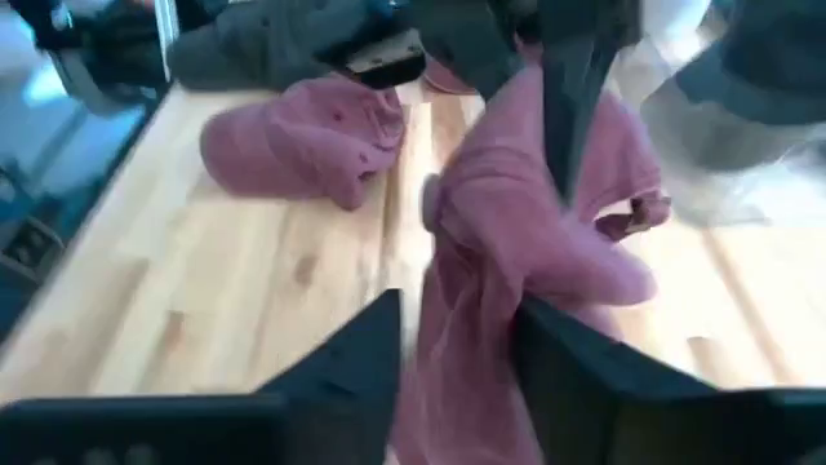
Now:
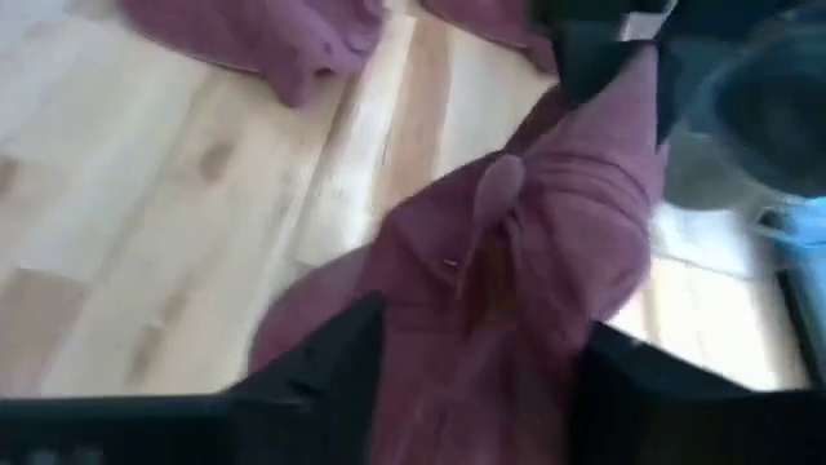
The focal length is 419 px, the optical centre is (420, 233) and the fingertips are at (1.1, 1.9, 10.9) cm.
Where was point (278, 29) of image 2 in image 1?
[324, 159]
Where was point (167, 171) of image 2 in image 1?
[275, 289]
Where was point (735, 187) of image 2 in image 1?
[762, 143]
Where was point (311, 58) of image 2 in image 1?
[353, 169]
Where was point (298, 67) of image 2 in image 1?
[346, 180]
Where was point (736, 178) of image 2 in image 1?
[755, 132]
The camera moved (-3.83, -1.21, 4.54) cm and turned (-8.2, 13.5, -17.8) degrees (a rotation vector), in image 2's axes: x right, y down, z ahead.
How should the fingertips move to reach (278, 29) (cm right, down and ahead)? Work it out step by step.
In image 1: (324, 159)
Lens distortion: small
Corrected for the turn = (324, 159) rotated by (8.2, -13.5, 17.8) degrees = (249, 41)
Parallax in x = 249 - 278 = -29 px
Pixels from centre = 249 - 420 = -171 px
Depth = (focal length × move right - pixels from centre × move ahead) / parallax = (419 × (-3.83) - (-171) × 4.54) / (-29) = (-1604.77 - (-776.34)) / (-29) = -828.43 / (-29) = 28.6 cm
Right of the camera ≈ -9.9 cm
Down from the camera ≈ -14.1 cm
From the fingertips = (right, down, depth) - fingertips = (-9.9, -14.1, 28.6) - (1.1, 1.9, 10.9) = (-11.0, -16.0, 17.7) cm
Would closing now pinch that exact spot? no
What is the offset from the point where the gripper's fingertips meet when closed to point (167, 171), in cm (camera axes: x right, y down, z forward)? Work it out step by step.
In image 1: (275, 289)
Lens distortion: small, but the point shifts too little to triangulate reliably
Depth by eye ≈ 28.0 cm
Right of the camera ≈ -17.2 cm
Down from the camera ≈ -4.2 cm
From the fingertips = (right, down, depth) - fingertips = (-17.2, -4.2, 28.0) - (1.1, 1.9, 10.9) = (-18.3, -6.1, 17.1) cm
Would closing now pinch that exact spot? no
